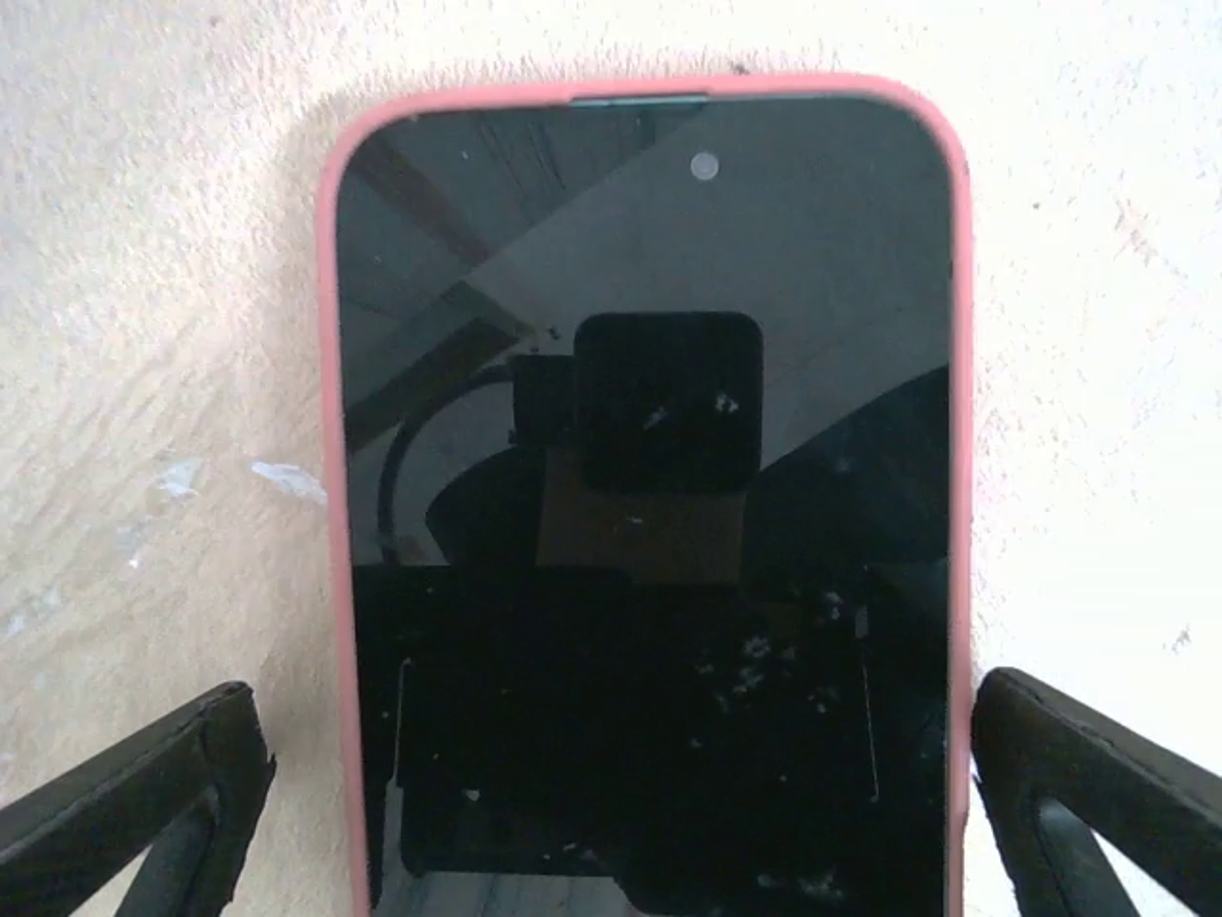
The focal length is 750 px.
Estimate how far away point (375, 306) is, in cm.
8.6
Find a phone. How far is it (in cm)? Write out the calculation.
Position in the image: (650, 535)
Edge pixels: (333, 495), (969, 495)
Apparent size = 969 - 333 = 636 px
Real size: about 7.4 cm
Depth = focal length * real size / apparent size = 750 * 7.4 / 636 = 8.7 cm
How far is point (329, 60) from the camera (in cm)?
9.4
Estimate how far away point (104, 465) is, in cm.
9.8
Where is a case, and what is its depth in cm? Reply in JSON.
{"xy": [337, 497], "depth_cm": 8.8}
